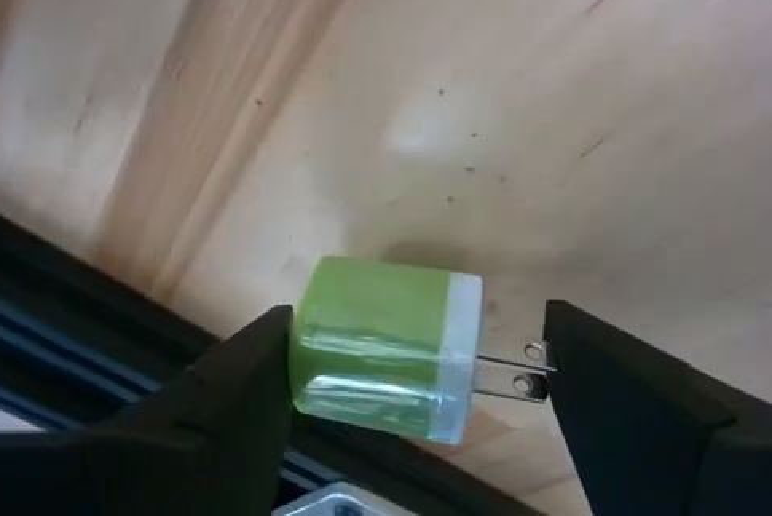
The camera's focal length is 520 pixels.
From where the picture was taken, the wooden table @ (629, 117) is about 8.7 centimeters away.
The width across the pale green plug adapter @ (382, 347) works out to 3.3 centimeters.
